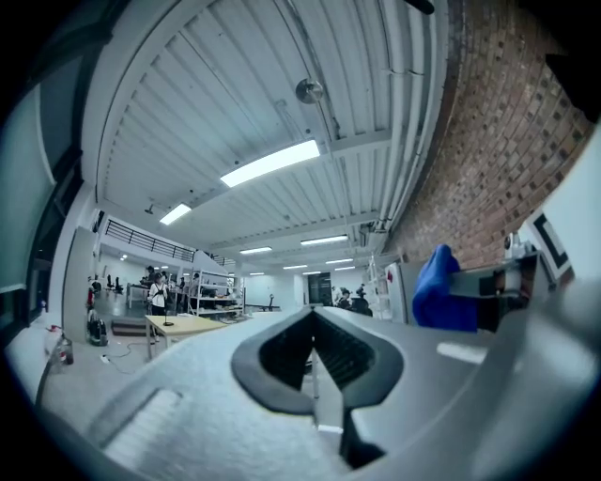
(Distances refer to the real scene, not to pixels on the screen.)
Judging from the image, how far is pixel (274, 133) from pixel (295, 203)?
Answer:
That's roughly 4.5 feet.
Along the viewing direction, how far away is pixel (411, 268)?
Answer:
It's roughly 4.3 feet from the lens.
which is deeper pixel (295, 203) or pixel (227, 172)
Answer:
Pixel (295, 203), it's more distant.
What's the camera depth reading for pixel (274, 133)?
Answer:
Maybe 4.2 feet.
Give me the range from the camera to pixel (263, 131).
Answer:
4.1 feet, roughly.
Depth of pixel (191, 241) from the viewer?
Answer:
Approximately 12.3 feet.
How far is pixel (392, 282) from me, looking through this camera?
Answer:
Approximately 4.9 feet.
